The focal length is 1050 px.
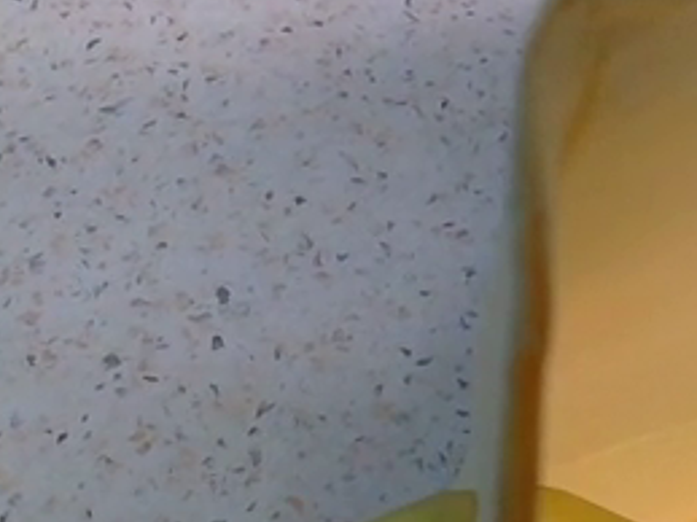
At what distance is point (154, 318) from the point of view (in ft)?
0.78

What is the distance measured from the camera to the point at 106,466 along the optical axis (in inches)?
8.69

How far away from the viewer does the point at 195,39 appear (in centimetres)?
28.6

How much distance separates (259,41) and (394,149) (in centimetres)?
5.3

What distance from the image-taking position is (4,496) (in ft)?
0.72

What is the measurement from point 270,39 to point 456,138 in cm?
6.2

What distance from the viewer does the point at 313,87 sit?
0.27 m

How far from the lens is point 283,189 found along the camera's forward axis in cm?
25.5

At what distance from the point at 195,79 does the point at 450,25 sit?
0.07m

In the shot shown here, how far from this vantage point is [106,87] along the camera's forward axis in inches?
11.00

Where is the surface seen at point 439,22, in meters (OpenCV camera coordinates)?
(0.025, -0.065, 0.281)

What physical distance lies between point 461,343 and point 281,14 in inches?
4.49

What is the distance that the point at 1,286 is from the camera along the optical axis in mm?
247

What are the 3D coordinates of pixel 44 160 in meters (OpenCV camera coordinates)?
(-0.074, -0.025, 0.267)

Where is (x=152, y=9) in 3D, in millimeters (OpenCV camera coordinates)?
(-54, -70, 294)

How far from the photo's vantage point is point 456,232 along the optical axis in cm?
24.3

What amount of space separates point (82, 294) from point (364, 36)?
10.0 cm
